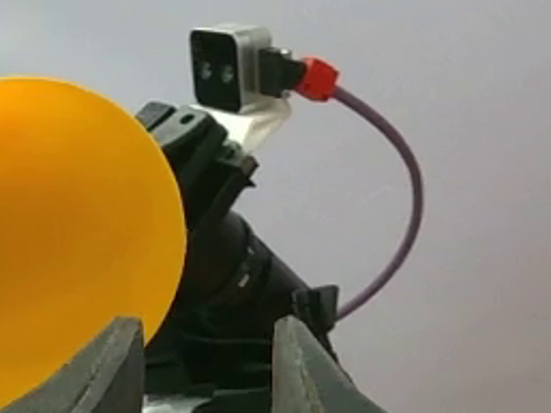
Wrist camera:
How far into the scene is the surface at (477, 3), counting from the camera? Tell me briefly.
Maybe 717 mm.
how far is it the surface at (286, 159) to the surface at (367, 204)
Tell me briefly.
Best guess: 88 mm.
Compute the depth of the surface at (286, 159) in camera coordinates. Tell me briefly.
Close to 796 mm.
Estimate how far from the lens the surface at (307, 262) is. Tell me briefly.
I'd say 809 mm.
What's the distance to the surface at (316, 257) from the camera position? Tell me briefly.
806 mm or so.
